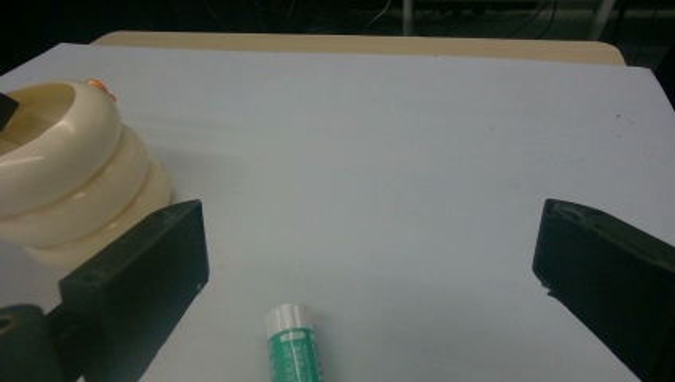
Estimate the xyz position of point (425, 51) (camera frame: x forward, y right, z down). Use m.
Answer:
(0.436, 0.114, -0.177)

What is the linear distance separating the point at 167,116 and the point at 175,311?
345mm

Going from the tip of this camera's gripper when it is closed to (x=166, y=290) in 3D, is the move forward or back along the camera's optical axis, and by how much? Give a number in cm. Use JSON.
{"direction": "back", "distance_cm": 4.0}

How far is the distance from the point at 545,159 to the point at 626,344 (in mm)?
229

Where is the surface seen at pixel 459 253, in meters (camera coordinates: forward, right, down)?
(0.219, 0.078, 0.040)

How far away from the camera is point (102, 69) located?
1.556 ft

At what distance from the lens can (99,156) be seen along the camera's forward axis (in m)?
0.202

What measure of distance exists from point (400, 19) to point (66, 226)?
6.147 ft

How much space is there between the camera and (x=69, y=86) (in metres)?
0.230

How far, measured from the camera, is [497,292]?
199 millimetres

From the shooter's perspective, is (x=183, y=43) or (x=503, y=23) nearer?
(x=183, y=43)

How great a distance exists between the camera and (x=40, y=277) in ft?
0.801

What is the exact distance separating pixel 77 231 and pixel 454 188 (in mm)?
253

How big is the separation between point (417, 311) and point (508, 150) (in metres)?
0.157

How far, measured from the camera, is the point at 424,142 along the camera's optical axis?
29.3cm

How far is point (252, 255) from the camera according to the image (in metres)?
0.236

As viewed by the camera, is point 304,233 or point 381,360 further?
point 304,233

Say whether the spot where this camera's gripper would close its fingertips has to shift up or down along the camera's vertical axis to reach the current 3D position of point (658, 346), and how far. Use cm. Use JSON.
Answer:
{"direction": "down", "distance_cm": 1.9}

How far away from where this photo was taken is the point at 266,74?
0.409 meters

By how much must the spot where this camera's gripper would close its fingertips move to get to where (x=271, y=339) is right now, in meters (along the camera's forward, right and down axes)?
(0.064, -0.042, 0.068)

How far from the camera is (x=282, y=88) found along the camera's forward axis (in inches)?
15.01

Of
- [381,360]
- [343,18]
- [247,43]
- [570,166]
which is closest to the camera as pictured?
[381,360]

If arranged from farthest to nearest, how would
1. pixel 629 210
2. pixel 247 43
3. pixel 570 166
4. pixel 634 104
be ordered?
pixel 247 43 → pixel 634 104 → pixel 570 166 → pixel 629 210

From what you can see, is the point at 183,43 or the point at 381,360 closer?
the point at 381,360

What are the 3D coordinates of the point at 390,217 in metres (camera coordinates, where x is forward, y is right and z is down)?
(0.244, 0.039, 0.018)

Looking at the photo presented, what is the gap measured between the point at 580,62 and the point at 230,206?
0.364 meters

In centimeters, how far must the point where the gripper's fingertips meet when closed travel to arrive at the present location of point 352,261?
11.8
